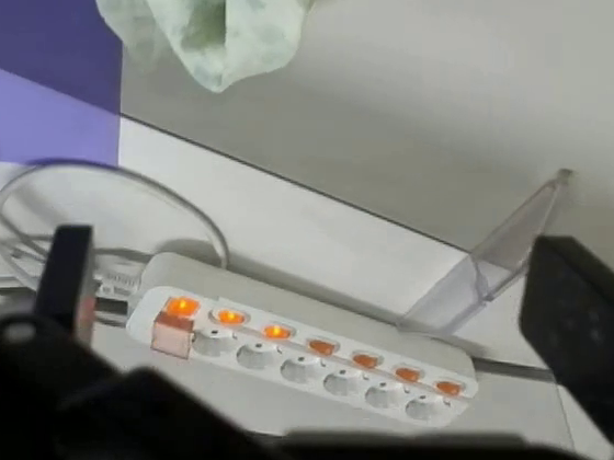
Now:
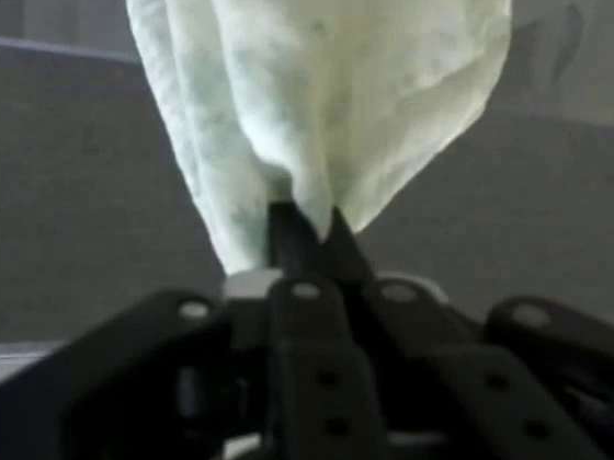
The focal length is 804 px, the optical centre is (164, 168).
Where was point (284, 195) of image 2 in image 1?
moved
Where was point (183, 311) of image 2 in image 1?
on the gripper
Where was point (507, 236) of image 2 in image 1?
out of view
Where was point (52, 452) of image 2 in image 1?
on the gripper
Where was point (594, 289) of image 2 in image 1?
out of view
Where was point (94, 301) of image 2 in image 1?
out of view
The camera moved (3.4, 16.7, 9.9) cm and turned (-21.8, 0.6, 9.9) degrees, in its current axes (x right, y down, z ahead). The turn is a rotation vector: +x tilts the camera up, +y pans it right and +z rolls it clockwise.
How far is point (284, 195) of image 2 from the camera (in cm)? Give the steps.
Match in image 1: it moved, so can't triangulate
Depth by eye ~ 16.7 cm
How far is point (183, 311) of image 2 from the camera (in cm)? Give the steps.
Match in image 1: it moves with the camera, so can't triangulate
Depth by eye ~ 11.9 cm
